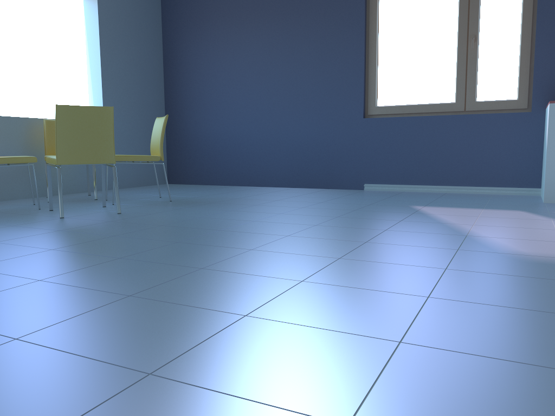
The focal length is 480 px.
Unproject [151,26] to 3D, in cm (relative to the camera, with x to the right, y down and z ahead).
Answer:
(-146, -210, 557)

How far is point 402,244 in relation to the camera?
2.09 meters

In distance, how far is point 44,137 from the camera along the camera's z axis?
424cm

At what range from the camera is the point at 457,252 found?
6.34ft

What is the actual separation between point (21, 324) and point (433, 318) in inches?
39.7

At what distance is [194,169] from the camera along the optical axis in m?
5.74

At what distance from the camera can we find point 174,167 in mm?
5876

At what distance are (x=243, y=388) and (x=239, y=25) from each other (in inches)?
196

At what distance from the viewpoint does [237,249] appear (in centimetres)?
202

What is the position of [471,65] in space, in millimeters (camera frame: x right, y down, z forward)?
(1738, -1273, 4300)

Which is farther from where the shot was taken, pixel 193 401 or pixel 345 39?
pixel 345 39

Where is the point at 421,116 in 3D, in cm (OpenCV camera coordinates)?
(135, -86, 450)

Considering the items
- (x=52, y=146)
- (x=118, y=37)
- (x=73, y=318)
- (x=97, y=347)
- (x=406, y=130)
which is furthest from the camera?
(x=118, y=37)

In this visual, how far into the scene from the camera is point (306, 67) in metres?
4.96

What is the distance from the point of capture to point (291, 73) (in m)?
5.04

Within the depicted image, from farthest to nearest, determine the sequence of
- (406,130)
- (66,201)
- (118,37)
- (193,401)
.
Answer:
(118,37) → (406,130) → (66,201) → (193,401)

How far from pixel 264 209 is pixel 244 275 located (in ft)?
5.71

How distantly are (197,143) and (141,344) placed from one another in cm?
480

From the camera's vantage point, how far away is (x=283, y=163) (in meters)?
5.20

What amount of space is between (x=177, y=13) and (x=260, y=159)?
2.01 m

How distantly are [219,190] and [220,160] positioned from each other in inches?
28.0

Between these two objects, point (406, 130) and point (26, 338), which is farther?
point (406, 130)
